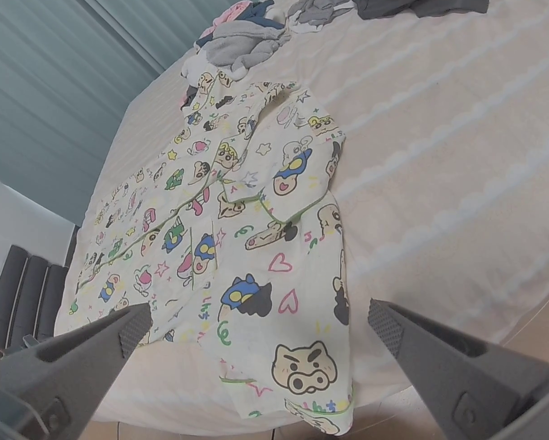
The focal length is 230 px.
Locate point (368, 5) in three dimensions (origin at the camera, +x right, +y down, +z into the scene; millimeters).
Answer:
(196, -408, 328)

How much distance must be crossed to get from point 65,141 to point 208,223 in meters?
1.847

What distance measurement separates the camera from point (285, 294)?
206mm

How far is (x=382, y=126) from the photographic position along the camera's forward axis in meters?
0.240

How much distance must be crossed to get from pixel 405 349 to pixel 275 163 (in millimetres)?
257

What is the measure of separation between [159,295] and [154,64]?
1504 mm

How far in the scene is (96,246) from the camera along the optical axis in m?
0.480

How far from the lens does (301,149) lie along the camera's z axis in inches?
11.13

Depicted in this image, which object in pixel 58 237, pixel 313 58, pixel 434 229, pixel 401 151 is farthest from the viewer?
pixel 58 237

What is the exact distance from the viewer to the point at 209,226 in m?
0.293

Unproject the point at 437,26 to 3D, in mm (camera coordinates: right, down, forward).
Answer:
(272, -294, 254)

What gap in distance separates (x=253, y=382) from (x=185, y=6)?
1652mm

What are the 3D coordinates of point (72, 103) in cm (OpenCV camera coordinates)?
(-136.7, -75.1, 111.1)

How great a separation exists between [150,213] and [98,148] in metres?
1.622

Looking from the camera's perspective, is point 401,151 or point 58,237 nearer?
point 401,151

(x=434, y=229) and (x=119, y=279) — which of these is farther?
(x=119, y=279)

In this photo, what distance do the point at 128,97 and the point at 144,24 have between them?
0.502 metres

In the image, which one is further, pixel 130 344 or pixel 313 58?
pixel 313 58

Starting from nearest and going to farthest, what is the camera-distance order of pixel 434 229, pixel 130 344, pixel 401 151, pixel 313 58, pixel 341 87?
pixel 130 344 → pixel 434 229 → pixel 401 151 → pixel 341 87 → pixel 313 58

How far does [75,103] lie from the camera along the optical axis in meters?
1.119

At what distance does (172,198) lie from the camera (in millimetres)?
373

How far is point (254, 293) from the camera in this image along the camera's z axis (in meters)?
0.216

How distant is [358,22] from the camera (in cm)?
35.9
